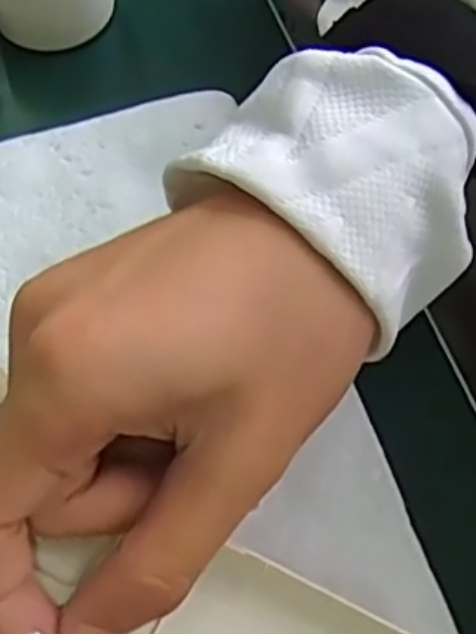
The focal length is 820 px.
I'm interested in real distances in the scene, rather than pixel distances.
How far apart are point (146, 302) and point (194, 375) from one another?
0.019m

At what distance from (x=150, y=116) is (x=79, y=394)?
0.597 ft

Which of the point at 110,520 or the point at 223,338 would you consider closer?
the point at 223,338

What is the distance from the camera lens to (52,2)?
0.325 m

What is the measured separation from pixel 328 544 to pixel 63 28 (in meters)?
0.230

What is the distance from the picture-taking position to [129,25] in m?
0.370

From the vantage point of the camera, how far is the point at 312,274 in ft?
0.639

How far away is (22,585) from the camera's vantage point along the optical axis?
0.200m

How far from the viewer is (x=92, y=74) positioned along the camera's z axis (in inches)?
14.25

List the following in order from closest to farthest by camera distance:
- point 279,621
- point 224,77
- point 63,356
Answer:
point 63,356
point 279,621
point 224,77

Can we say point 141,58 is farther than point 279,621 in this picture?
Yes

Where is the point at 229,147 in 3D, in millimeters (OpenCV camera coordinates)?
(-2, -44, 212)

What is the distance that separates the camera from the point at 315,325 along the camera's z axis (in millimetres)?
196

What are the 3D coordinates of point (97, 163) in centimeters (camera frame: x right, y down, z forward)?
(-5.5, -6.0, 31.9)

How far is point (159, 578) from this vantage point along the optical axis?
192 millimetres

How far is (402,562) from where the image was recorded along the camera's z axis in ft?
0.884

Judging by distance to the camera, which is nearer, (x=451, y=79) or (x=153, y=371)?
(x=153, y=371)

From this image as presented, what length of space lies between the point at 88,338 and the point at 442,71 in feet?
0.373

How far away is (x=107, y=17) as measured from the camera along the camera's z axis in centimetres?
35.1

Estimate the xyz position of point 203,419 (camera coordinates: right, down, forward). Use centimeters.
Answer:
(-0.8, 2.3, 19.3)

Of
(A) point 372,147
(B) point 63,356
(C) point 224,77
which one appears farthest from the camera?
(C) point 224,77

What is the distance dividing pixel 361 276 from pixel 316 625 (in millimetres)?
97
